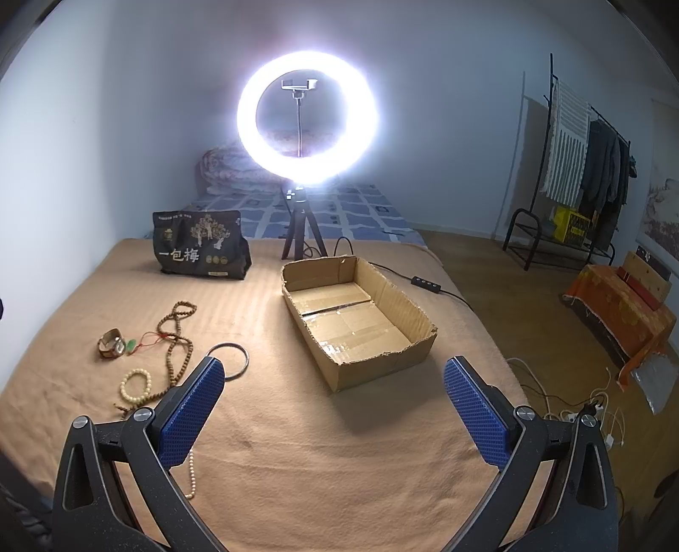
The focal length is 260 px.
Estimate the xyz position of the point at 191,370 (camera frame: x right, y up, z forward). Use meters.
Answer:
(-0.209, -0.129, 0.325)

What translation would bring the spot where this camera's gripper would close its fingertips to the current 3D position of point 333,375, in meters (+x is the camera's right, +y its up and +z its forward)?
(-0.002, -0.077, 0.176)

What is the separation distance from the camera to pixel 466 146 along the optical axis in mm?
1552

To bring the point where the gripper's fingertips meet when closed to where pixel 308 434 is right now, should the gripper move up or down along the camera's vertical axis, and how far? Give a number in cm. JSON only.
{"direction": "down", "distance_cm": 14.3}

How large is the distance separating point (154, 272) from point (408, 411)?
61.5cm

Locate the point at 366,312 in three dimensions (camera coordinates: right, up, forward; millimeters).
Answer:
(59, -55, 471)

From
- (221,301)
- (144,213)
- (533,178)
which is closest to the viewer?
(221,301)

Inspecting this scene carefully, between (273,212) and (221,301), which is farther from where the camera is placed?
(273,212)

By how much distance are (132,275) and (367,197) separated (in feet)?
3.746

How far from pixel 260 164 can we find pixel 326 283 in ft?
0.912

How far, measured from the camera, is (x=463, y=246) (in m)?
1.722

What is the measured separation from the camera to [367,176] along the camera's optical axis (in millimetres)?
1678

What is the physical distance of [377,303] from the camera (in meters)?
0.487

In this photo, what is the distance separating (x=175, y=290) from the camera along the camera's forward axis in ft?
1.584

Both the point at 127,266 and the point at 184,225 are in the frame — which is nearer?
the point at 184,225

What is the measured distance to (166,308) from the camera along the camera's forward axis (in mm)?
430

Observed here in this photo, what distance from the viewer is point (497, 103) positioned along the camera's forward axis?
4.373ft

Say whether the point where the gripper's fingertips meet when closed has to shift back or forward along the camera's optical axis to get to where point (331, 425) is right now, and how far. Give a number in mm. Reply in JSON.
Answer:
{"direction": "forward", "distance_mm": 155}

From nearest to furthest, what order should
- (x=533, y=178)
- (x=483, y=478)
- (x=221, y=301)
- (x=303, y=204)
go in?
(x=483, y=478)
(x=221, y=301)
(x=303, y=204)
(x=533, y=178)

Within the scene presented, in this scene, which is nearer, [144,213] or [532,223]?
[144,213]

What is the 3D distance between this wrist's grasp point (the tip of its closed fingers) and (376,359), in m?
0.189

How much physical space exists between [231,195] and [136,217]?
0.554 meters

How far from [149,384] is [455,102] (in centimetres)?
209.7

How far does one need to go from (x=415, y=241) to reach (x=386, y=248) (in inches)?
6.30

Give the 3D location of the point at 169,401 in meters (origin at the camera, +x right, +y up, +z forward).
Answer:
(-0.057, -0.041, 0.071)

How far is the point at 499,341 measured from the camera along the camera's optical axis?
2.950ft

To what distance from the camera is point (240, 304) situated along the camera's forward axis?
0.467 meters
